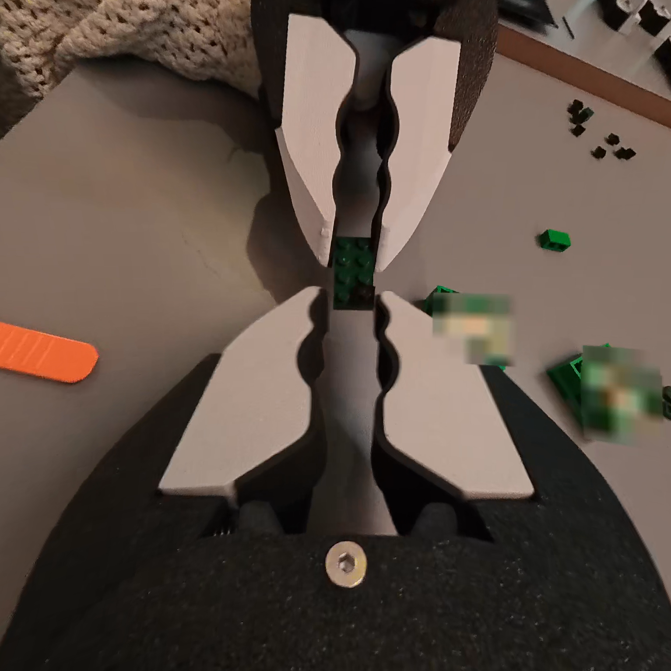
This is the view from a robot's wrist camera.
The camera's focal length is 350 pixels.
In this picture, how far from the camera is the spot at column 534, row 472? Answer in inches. It's 2.6 inches away.
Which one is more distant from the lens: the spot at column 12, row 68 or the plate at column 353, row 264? The spot at column 12, row 68.
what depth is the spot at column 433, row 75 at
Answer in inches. That's 5.1 inches.
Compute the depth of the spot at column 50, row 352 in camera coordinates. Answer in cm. 13.5 centimeters from the camera.
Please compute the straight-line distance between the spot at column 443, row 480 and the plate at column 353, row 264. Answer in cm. It comes to 9.6 centimeters.
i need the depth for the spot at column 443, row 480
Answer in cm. 6.5 centimeters, roughly.
